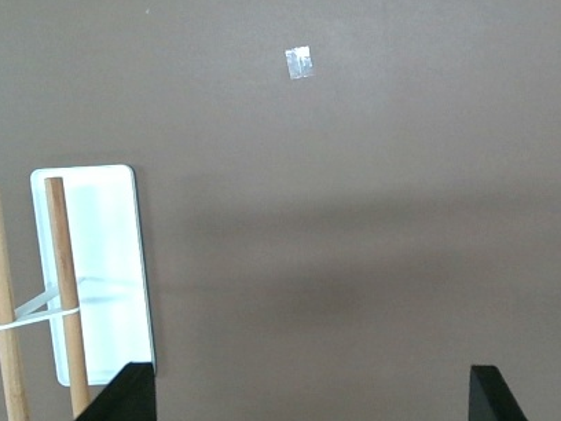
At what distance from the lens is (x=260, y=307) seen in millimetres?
604

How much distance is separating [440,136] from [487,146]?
0.051 meters

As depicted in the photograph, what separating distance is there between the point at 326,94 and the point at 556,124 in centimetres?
24.5

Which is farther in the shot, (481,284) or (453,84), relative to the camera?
(481,284)

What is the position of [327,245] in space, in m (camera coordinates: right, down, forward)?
(0.053, 0.037, 0.581)

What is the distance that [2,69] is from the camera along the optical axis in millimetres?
591

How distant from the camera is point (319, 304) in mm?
595

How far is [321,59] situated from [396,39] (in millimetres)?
81

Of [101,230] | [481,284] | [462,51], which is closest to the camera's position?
[462,51]

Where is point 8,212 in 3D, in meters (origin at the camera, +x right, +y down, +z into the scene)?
(-0.293, 0.001, 0.620)

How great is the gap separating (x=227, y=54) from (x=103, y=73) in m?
0.133

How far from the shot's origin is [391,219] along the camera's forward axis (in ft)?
1.861

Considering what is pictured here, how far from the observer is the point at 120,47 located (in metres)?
0.570

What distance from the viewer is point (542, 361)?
574 mm

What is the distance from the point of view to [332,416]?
617mm

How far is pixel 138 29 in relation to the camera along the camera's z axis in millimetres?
564

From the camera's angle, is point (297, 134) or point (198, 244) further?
point (198, 244)

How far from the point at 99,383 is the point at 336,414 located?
0.267m

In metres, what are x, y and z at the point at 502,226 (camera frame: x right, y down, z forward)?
(0.239, 0.018, 0.553)

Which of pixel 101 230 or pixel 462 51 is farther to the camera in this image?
pixel 101 230

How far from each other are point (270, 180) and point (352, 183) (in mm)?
88

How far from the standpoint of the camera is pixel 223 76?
56.2 centimetres

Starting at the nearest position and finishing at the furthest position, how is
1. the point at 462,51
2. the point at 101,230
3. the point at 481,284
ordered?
1. the point at 462,51
2. the point at 481,284
3. the point at 101,230
